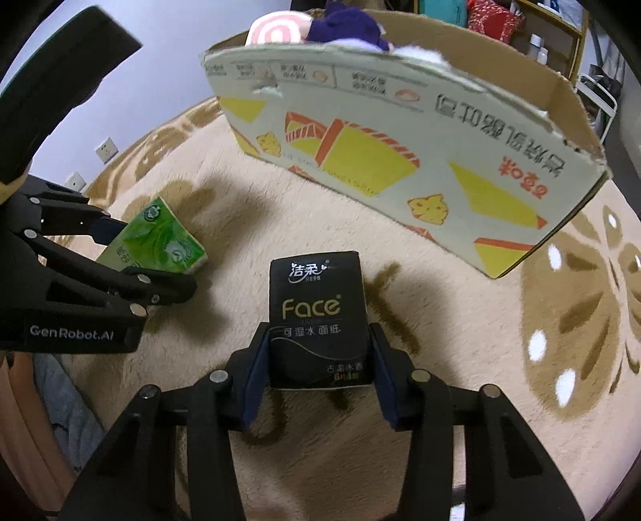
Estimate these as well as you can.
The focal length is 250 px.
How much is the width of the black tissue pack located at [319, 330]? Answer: Approx. 4.4 centimetres
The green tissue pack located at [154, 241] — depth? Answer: Approx. 12.6 centimetres
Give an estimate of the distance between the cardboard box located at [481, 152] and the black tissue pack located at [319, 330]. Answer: Approx. 10.3 centimetres
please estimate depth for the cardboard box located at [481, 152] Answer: Approx. 7.7 centimetres
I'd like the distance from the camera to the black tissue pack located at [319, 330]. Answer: Approx. 10.6 centimetres
